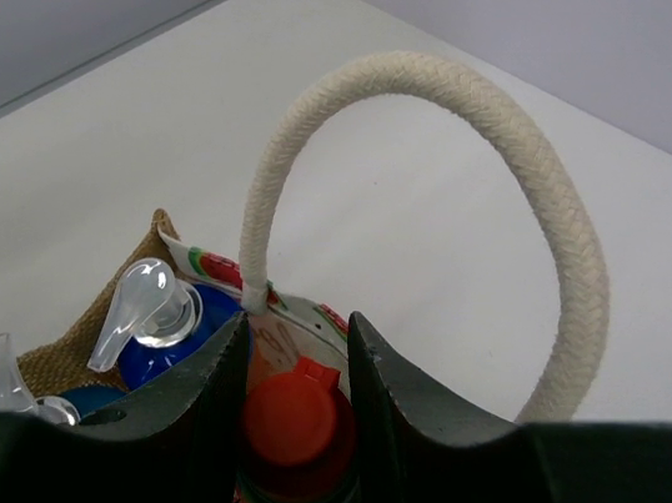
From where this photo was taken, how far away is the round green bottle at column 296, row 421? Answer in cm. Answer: 11 cm
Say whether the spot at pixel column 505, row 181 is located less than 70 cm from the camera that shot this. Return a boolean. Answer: true
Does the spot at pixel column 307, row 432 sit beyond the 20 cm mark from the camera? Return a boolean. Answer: false
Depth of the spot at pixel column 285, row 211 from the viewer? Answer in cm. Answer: 40 cm
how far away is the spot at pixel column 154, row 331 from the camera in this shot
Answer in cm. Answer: 17 cm
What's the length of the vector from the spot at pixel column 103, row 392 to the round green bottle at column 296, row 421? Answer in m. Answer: 0.11 m
